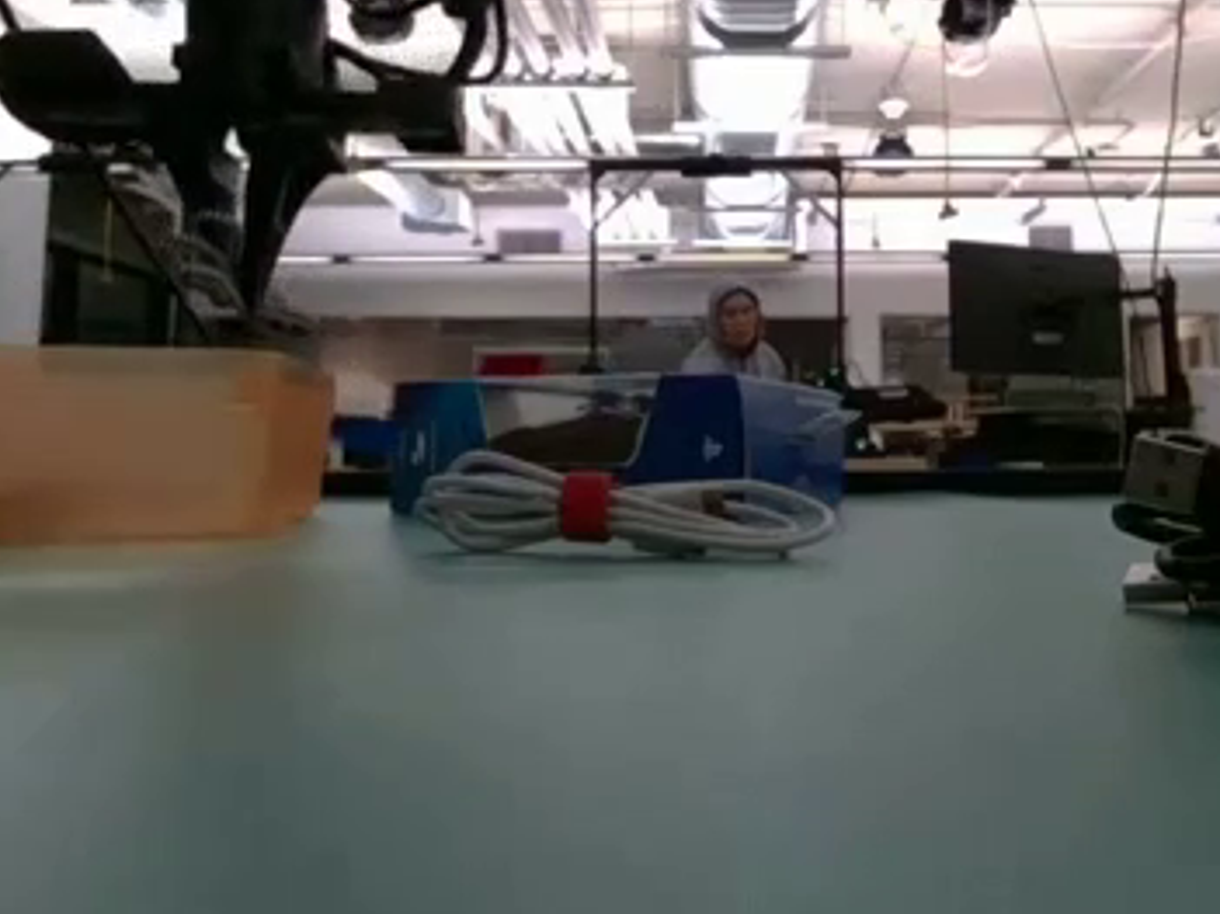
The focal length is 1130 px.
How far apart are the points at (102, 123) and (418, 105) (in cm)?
15.7
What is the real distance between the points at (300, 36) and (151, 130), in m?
0.07
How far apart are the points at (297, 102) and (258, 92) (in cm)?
2.5
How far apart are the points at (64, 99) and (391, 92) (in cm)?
12.8
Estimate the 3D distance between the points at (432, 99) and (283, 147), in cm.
6.4
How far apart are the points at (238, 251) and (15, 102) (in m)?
0.10
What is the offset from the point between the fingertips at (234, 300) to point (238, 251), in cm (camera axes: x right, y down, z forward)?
0.6, -2.0, -1.0
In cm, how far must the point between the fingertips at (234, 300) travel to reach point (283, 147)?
7.1
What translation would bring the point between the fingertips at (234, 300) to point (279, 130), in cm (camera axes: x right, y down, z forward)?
2.2, -7.2, -0.6
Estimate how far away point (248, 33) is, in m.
0.47
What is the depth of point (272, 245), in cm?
49.4
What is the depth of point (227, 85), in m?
0.51
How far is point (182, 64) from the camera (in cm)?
46.7
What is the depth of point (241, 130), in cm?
55.5
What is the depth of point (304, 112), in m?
0.50
